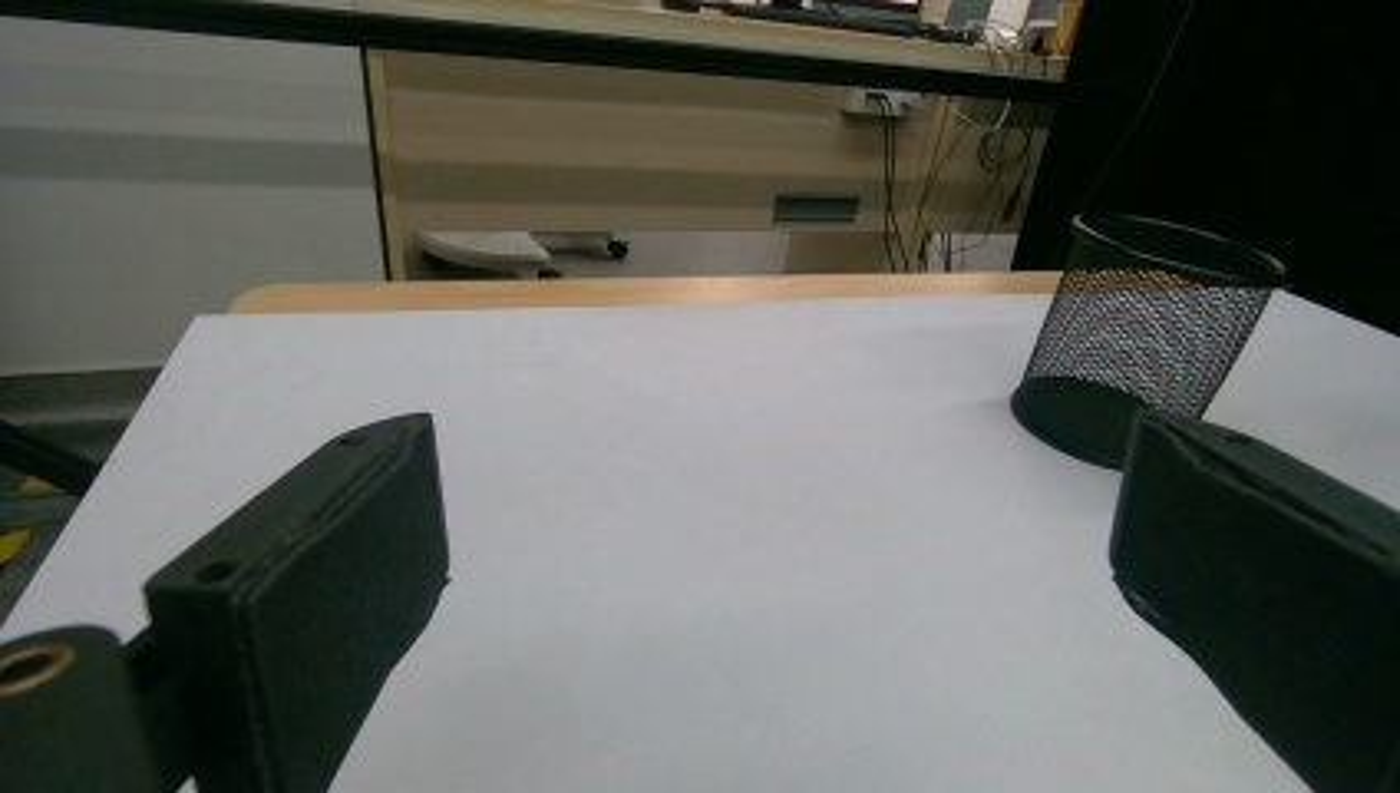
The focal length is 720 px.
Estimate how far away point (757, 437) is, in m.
0.322
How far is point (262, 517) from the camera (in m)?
0.066
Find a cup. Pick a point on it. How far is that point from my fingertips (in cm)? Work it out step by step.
Where the fingertips would meet: pixel (762, 444), depth ≈ 11.4 cm
Cup: pixel (1163, 289), depth ≈ 29.4 cm
Ahead = object depth - fingertip depth = 29.4 - 11.4 = 18.0 cm
Right of the fingertips ≈ 18.2 cm
Down from the fingertips ≈ -5.2 cm
Distance = √(ahead² + right² + down²) = √(18.0² + 18.2² + (-5.2)²) = 26.1 cm
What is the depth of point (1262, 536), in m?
0.072
